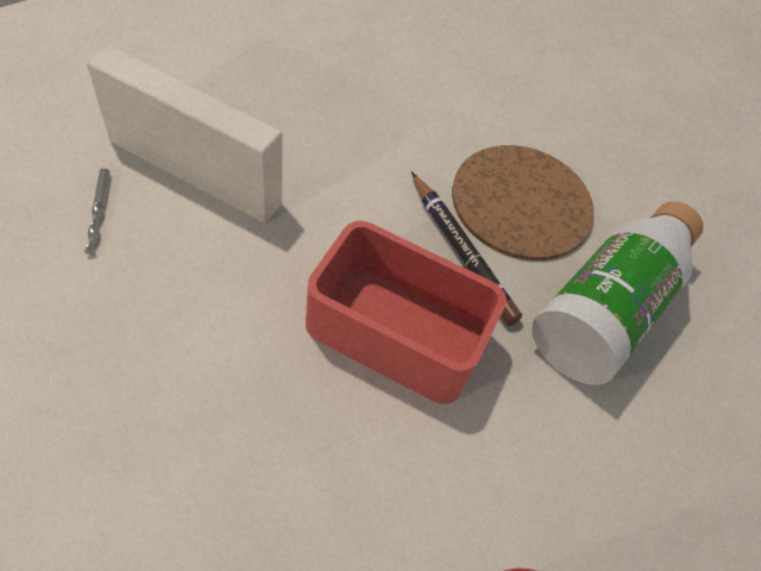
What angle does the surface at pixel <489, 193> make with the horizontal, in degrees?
0
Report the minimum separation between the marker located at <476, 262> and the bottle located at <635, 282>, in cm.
1.2
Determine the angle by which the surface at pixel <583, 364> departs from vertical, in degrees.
0
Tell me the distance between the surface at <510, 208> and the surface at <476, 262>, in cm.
5.7
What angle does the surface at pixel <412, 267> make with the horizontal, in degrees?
90
